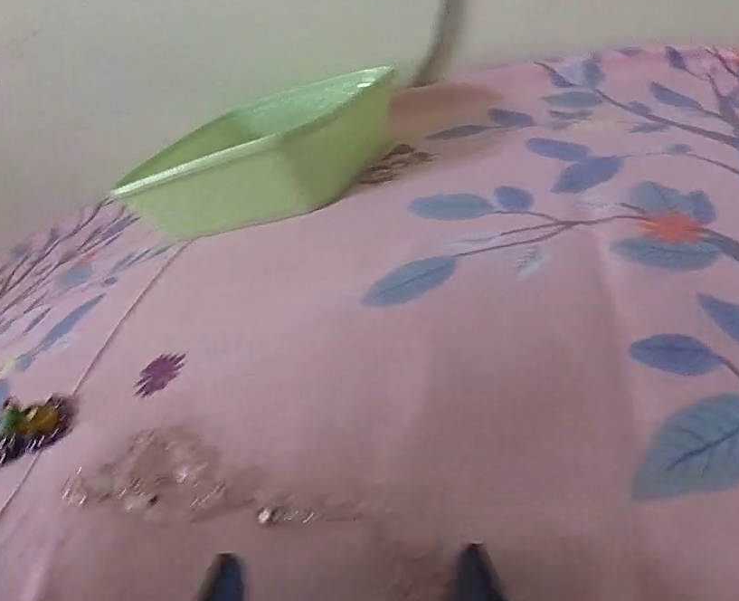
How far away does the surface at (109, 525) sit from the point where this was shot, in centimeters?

16.5 centimeters

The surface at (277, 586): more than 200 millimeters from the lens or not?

No

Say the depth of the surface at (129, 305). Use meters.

0.305 meters

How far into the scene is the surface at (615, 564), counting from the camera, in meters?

0.106 meters

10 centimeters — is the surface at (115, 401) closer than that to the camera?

No

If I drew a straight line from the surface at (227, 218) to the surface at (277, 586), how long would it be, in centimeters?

24.9 centimeters

